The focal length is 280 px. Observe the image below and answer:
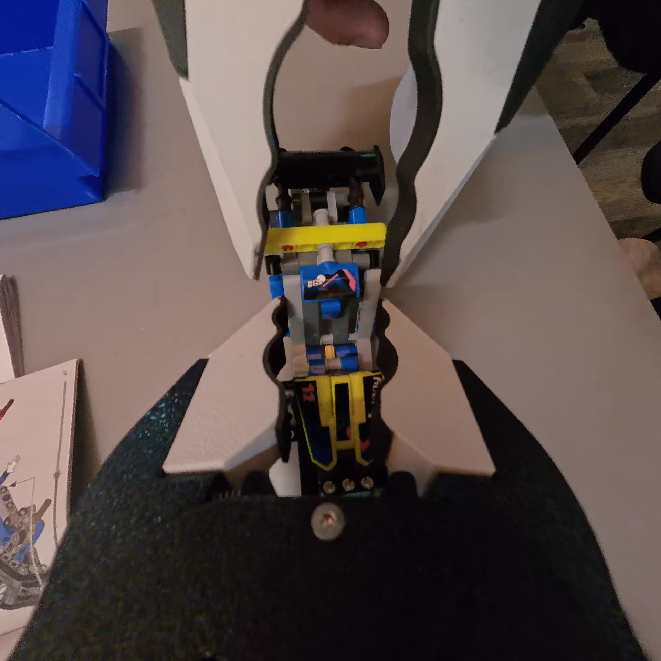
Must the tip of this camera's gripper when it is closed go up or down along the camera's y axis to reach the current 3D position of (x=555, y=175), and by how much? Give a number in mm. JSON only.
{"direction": "up", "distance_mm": 100}

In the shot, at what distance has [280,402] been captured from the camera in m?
0.078

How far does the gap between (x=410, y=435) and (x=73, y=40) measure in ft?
1.032

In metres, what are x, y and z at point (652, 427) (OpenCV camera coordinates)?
(0.180, 0.054, 0.155)

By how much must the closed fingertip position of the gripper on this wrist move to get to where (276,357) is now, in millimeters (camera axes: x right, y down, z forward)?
(-20, 24, -49)

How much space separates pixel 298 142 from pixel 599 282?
0.236 m

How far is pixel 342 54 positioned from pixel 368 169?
211 millimetres

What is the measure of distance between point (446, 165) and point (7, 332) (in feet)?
0.873

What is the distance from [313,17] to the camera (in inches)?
4.08

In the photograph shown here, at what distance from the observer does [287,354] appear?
172 millimetres

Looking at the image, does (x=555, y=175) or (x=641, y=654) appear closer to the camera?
(x=641, y=654)

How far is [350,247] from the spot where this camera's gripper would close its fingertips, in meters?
0.039

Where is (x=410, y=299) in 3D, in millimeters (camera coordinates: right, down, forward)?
(52, -20, 182)

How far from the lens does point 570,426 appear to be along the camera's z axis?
15.7 centimetres

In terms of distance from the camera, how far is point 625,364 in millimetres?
165

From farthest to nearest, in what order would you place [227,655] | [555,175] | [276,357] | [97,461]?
[555,175]
[97,461]
[276,357]
[227,655]

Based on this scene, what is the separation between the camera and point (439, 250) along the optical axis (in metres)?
0.191

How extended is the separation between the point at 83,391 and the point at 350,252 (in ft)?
0.605

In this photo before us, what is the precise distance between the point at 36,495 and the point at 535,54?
0.264 meters

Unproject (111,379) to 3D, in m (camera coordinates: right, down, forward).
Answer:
(-0.137, 0.031, 0.173)

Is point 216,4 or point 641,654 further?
point 216,4

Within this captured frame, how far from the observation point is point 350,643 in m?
0.038

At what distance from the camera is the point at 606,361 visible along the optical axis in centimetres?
16.6

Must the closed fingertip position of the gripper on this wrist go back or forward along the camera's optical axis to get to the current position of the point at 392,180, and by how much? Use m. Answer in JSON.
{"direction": "forward", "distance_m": 0.056}

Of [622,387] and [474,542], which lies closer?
[474,542]

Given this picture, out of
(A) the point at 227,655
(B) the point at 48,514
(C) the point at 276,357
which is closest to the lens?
(A) the point at 227,655

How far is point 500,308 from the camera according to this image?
0.178 m
